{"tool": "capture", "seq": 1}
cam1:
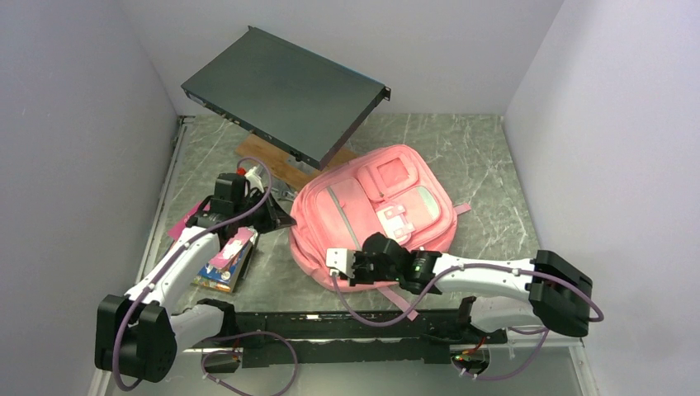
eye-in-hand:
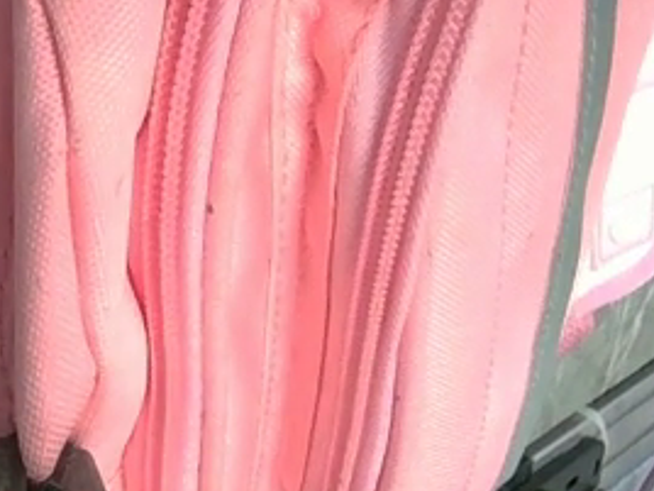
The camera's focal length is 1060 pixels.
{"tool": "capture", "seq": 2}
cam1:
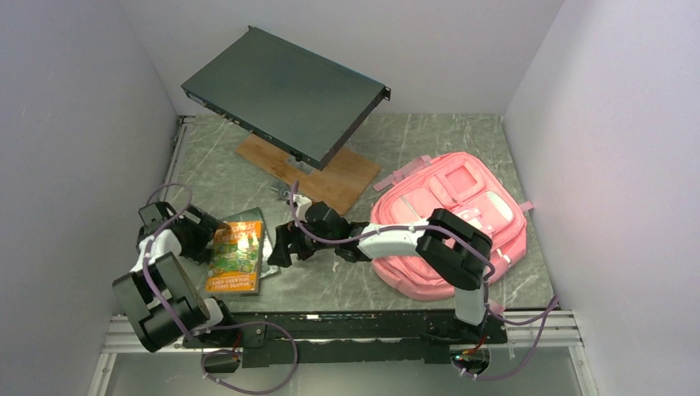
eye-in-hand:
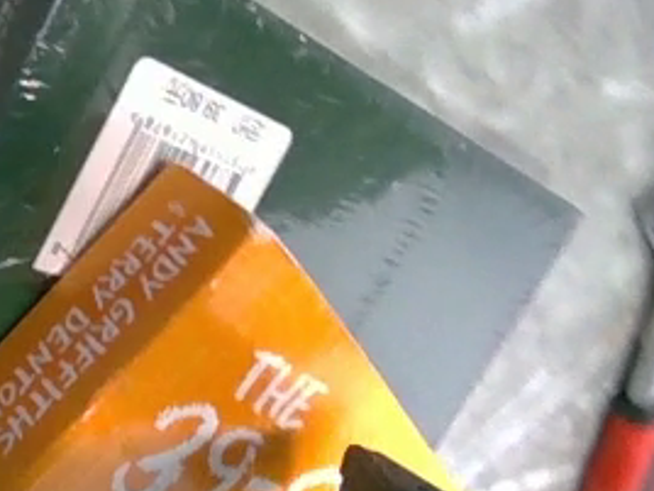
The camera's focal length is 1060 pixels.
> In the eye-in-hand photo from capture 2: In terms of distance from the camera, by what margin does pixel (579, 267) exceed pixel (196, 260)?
roughly 153 millimeters
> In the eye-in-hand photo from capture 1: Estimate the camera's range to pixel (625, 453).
roughly 746 millimeters
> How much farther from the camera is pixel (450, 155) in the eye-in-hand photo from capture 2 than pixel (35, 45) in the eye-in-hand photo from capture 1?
73 millimeters
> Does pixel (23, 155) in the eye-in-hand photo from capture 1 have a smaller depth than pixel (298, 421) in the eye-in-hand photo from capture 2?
yes
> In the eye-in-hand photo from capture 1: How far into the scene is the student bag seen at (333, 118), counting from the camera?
roughly 163 millimeters
